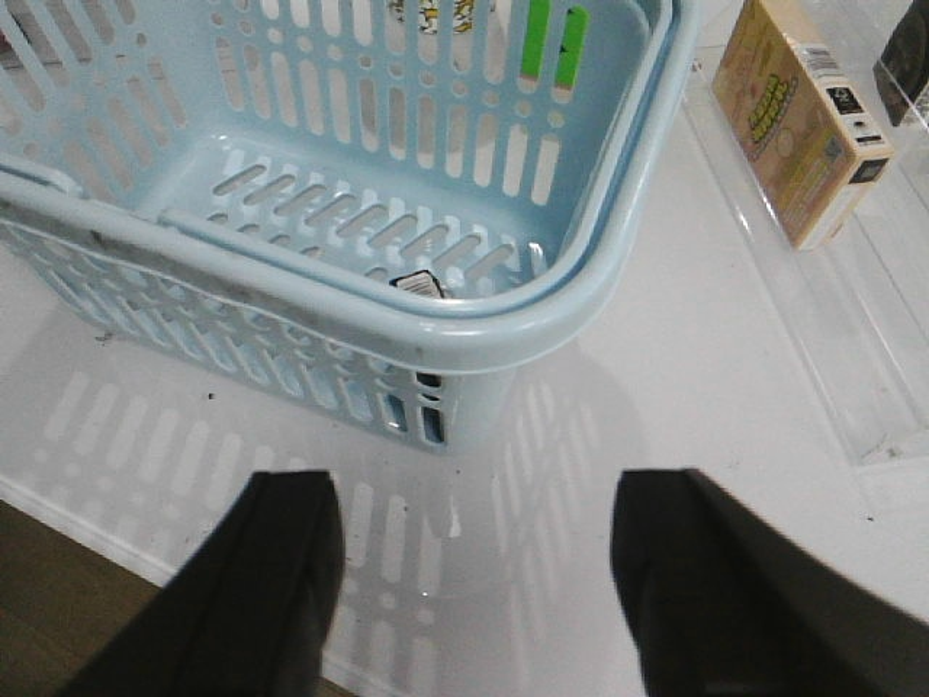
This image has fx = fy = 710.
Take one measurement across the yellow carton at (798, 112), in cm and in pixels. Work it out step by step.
True size ~ 8.3 cm
Opposite edges: (742, 148), (848, 81)
Size in the image = sqrt((848 - 742)**2 + (148 - 81)**2) = 125 px
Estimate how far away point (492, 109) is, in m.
0.40
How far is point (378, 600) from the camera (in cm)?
34.7
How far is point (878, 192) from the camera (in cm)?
49.4
